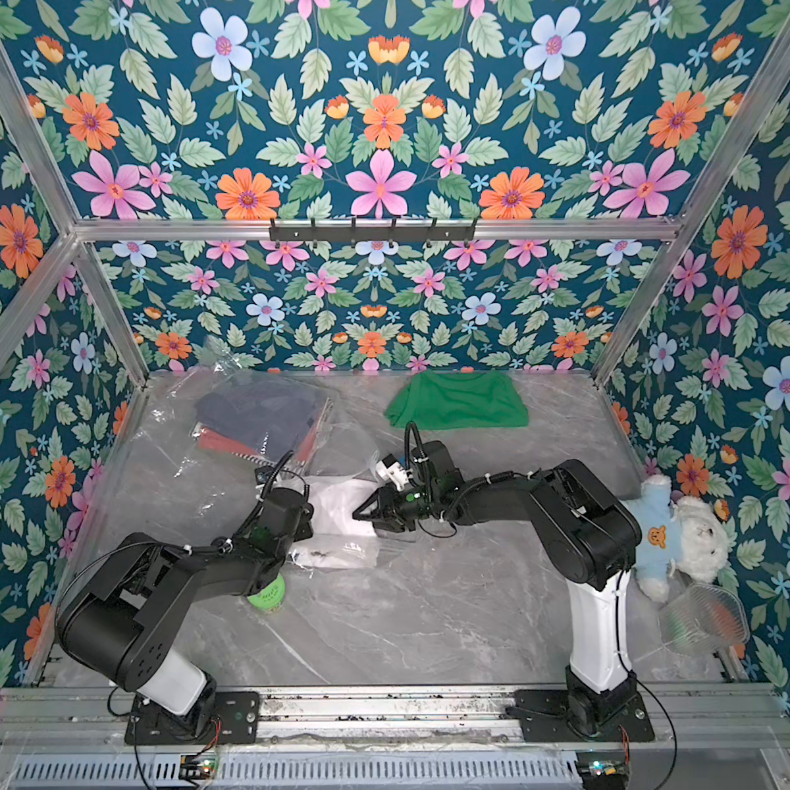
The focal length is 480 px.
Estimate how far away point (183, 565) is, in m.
0.492
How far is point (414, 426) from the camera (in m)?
0.862
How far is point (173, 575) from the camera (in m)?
0.487
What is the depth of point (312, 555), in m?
0.903
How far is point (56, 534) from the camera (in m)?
0.939
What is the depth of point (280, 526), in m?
0.733
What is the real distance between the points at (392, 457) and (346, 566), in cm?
22.7
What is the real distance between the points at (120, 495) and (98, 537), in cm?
9.1
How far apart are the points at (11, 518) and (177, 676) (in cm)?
45.6
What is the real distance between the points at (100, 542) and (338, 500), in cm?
48.1
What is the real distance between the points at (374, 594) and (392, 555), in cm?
8.0
